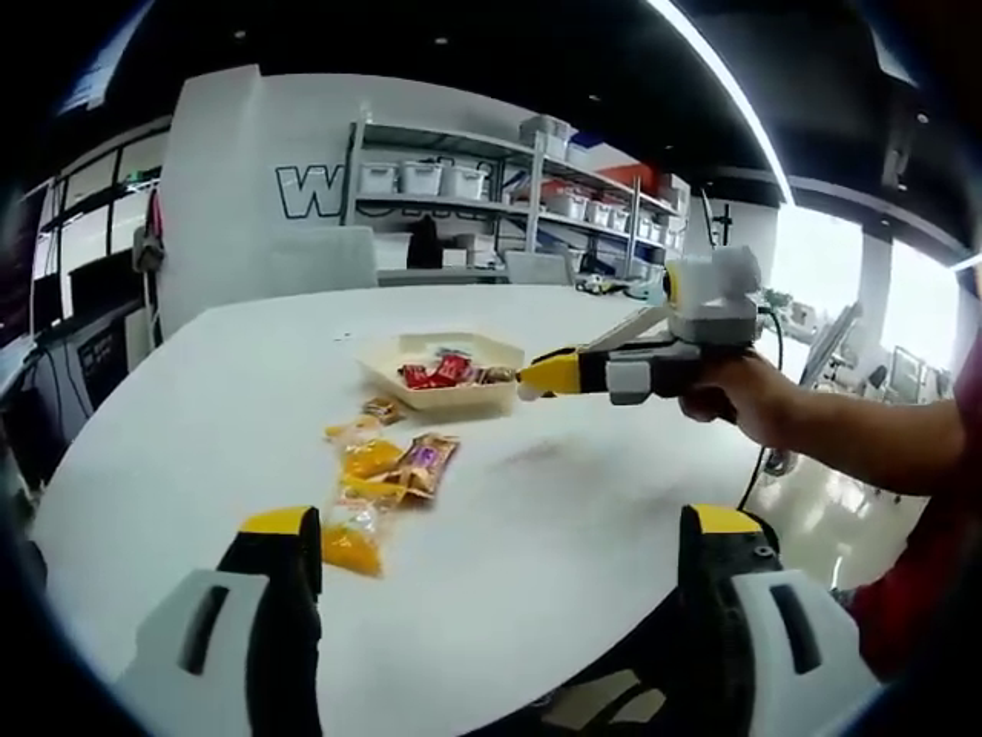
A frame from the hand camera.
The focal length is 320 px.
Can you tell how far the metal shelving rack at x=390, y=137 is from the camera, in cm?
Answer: approximately 195.9 cm
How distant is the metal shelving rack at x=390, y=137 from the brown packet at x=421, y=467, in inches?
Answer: approximately 105.0 in
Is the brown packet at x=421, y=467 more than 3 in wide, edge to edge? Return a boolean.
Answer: false
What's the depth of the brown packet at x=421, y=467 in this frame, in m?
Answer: approximately 0.233 m
